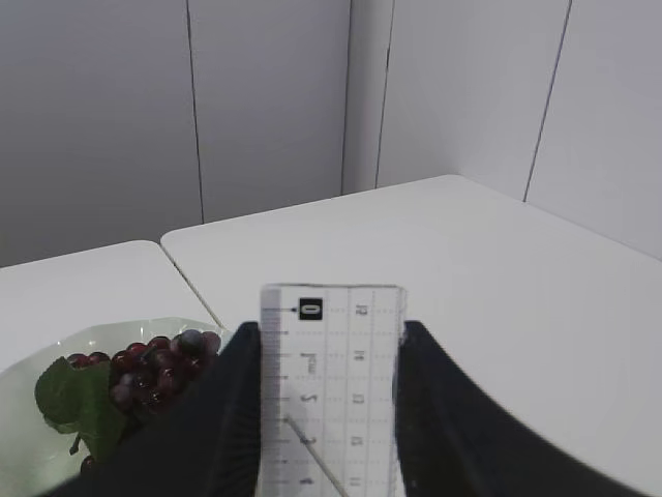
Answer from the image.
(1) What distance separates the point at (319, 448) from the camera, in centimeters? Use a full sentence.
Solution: The z-distance from the camera to the point at (319, 448) is 11.2 cm.
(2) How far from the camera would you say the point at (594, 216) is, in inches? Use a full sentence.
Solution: The point at (594, 216) lies at roughly 31.3 in from the camera.
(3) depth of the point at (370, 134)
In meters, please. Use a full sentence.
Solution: The z-distance from the camera to the point at (370, 134) is 1.199 m.
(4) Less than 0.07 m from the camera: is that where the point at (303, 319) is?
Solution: No
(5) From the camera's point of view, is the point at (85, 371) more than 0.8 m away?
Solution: No
